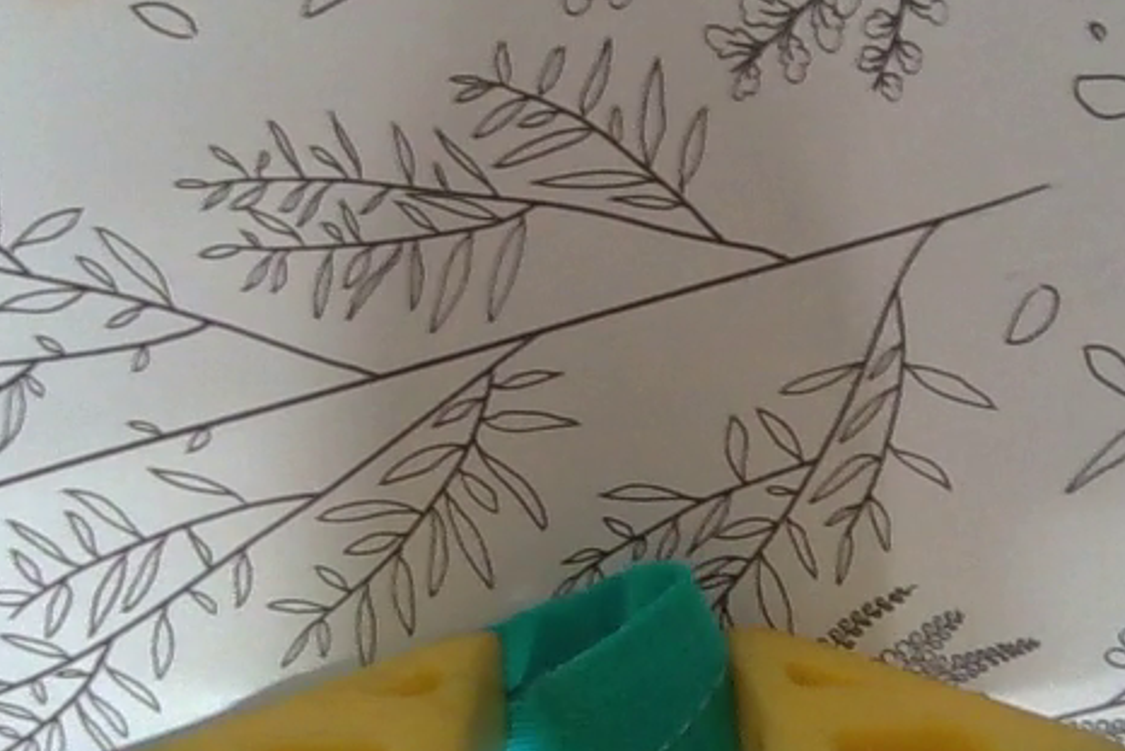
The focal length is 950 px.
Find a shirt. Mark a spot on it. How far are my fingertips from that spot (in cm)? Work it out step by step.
Where the fingertips would meet: pixel (613, 672), depth ≈ 9.3 cm
Shirt: pixel (619, 725), depth ≈ 8.2 cm
Ahead = object depth - fingertip depth = 8.2 - 9.3 = -1.1 cm
Right of the fingertips ≈ 0.0 cm
Down from the fingertips ≈ 0.1 cm
Straight-line distance = √(ahead² + right² + down²) = √((-1.1)² + 0.0² + 0.1²) = 1.1 cm
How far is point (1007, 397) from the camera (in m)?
0.089
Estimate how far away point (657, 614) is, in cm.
8.4
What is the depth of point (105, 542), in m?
0.094
